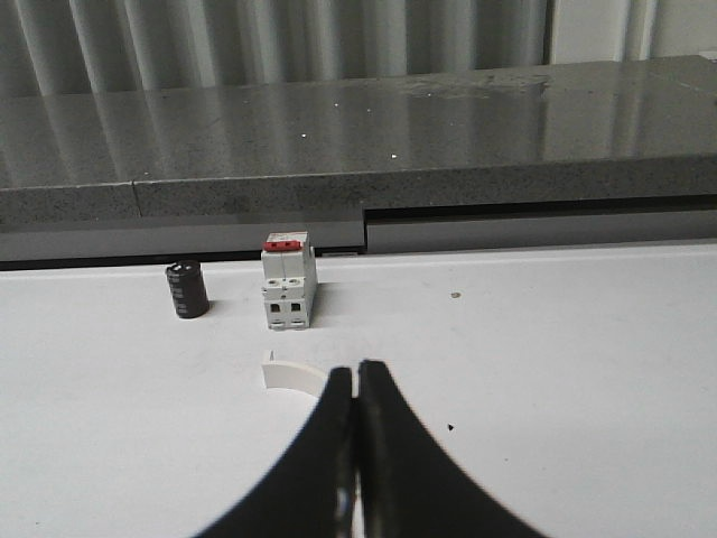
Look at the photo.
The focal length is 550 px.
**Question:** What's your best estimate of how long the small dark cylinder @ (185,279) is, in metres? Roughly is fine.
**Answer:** 0.05 m.

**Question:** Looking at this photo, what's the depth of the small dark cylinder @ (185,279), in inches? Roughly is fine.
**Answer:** 19 in.

